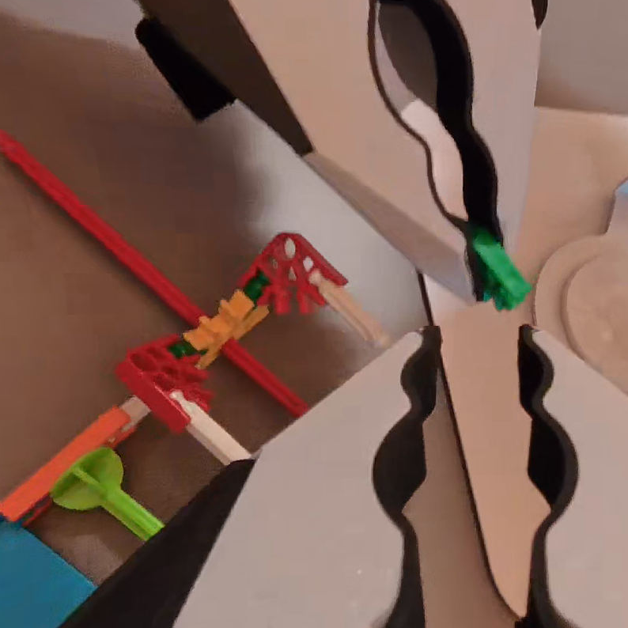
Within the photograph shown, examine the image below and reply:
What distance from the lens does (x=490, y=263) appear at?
16.1cm

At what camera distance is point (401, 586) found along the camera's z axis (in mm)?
71

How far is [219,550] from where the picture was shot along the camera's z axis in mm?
81

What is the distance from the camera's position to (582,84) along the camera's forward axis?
317 mm

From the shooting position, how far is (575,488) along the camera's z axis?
0.081m

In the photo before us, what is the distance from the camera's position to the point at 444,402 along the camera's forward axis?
23.1cm

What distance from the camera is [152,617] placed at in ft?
0.241
